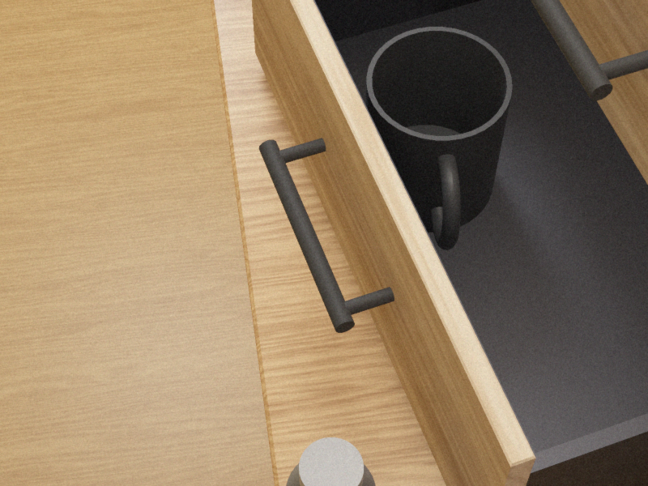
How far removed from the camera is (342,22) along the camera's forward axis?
0.837 meters

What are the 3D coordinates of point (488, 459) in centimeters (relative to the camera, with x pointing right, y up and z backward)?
(7.5, -9.9, -58.9)

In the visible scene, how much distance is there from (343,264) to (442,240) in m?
0.081

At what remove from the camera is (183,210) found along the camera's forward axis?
5.950 ft

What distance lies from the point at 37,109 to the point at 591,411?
136.0 cm

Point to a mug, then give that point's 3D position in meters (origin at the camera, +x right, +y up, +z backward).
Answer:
(441, 102), at (0.072, 0.086, -0.789)

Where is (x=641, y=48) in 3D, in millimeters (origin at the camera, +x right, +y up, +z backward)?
(144, 89, -584)

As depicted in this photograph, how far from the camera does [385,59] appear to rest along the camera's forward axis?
0.734 metres

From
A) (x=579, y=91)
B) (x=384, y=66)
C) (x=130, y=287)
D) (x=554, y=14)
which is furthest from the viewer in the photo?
(x=130, y=287)

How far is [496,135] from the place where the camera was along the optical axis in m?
0.716

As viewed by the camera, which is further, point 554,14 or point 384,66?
point 384,66

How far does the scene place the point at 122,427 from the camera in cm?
163.8

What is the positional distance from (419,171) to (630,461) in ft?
0.655

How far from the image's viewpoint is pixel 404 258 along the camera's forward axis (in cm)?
62.7

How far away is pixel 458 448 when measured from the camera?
2.086ft

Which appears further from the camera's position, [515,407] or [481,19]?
[481,19]

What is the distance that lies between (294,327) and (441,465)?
125mm

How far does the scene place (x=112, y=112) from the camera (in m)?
1.905
